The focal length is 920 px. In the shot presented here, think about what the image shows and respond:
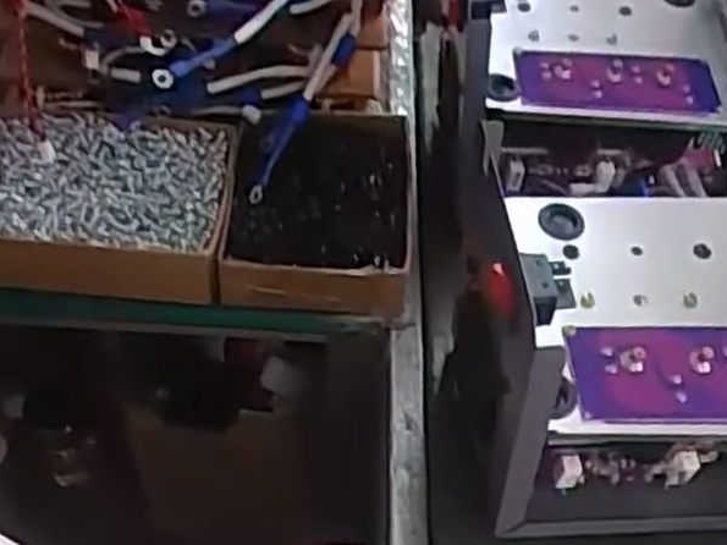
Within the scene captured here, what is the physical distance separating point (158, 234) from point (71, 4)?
7.58 inches

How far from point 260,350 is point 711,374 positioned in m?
0.676

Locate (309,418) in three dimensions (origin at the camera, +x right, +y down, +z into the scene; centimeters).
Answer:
(-6.3, 17.1, 108.0)

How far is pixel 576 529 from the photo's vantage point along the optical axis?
0.528 m

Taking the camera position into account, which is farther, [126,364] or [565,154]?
[126,364]

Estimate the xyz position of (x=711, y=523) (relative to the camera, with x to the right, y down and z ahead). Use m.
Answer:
(0.200, 0.144, 0.538)

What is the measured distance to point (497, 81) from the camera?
2.054 feet

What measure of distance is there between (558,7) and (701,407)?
13.53 inches

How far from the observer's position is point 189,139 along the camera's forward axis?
2.303 ft

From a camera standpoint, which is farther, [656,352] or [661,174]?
[661,174]

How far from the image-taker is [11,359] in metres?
1.107

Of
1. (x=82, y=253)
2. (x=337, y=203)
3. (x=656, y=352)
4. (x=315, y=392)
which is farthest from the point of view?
(x=315, y=392)

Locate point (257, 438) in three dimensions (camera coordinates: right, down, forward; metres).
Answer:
(-0.126, 0.197, 1.090)

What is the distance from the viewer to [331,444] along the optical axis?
3.534ft

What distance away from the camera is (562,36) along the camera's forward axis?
0.662 metres

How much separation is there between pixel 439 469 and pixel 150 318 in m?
0.237

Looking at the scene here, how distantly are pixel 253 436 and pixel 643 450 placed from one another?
0.657m

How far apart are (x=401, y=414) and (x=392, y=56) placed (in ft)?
1.322

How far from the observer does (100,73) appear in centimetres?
71.4

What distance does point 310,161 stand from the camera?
70.4 centimetres

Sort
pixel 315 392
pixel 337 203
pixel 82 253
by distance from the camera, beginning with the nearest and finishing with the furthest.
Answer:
pixel 82 253 < pixel 337 203 < pixel 315 392

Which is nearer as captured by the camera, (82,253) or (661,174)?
(82,253)

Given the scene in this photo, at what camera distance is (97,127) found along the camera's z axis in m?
0.697
